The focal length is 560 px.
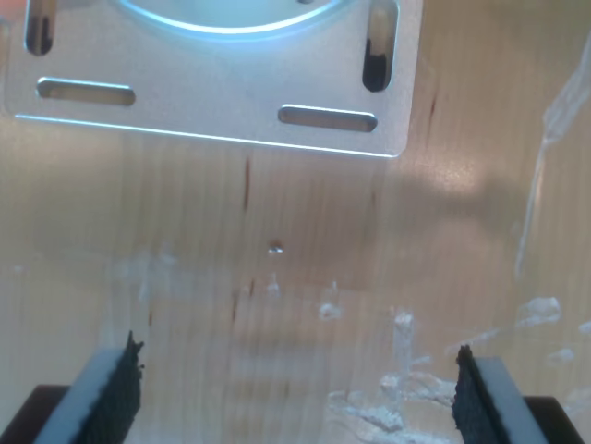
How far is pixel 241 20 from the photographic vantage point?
0.569ft

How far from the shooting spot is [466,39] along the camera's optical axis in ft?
0.60

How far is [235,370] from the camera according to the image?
0.19 metres

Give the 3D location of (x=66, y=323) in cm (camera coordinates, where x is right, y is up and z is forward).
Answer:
(-7.9, -3.5, 19.0)

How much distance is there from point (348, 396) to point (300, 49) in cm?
11.4

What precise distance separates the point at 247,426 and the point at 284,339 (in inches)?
1.26

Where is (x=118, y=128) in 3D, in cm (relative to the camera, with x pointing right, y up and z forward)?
(-5.9, 2.9, 18.1)

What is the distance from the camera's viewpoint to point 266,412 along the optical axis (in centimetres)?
19.0

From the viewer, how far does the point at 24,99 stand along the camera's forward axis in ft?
0.59

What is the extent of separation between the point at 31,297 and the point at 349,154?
0.12 metres

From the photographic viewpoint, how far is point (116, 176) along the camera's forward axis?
0.19 metres

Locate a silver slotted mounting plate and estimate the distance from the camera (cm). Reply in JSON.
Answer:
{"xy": [213, 102], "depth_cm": 17.9}

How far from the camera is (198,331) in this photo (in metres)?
0.19

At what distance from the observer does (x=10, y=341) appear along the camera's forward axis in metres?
0.19

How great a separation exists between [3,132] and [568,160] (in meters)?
0.18
